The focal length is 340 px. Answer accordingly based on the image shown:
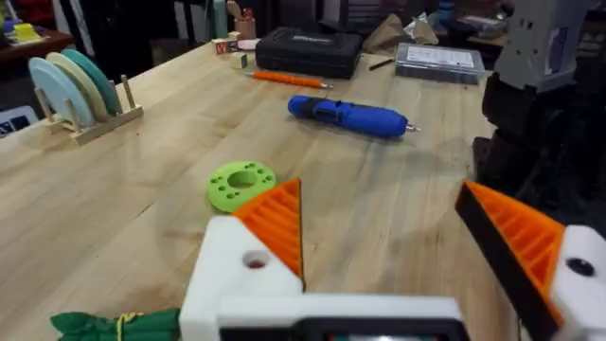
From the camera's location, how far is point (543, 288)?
0.454 ft

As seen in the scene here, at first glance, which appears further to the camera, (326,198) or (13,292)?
(326,198)

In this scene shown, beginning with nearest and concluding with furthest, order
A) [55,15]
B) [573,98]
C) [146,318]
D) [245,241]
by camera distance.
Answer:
[245,241] → [146,318] → [573,98] → [55,15]

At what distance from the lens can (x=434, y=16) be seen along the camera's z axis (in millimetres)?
1811

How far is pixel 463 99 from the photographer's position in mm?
711

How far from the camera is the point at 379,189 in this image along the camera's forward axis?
1.517 ft

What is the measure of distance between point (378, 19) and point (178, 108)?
1.71 metres

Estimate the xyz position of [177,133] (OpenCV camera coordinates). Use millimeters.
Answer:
(-203, -67, 569)

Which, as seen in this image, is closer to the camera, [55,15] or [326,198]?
[326,198]

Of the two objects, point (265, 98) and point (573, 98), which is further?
point (265, 98)

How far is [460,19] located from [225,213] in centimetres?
162.6

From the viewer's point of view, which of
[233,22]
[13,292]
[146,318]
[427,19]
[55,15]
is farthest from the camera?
[55,15]

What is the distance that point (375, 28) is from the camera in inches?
72.34

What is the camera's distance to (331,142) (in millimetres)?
557

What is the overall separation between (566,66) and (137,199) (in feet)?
1.66

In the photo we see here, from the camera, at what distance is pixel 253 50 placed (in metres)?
0.94

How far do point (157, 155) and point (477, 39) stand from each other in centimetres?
143.0

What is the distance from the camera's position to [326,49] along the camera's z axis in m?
0.78

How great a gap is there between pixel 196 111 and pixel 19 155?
0.27m

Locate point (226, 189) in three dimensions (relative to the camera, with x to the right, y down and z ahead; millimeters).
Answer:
(-90, 20, 421)

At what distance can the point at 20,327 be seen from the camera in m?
0.30

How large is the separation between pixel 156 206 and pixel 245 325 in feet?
1.18

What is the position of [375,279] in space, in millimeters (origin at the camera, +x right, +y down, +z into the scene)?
(75, 106, 345)
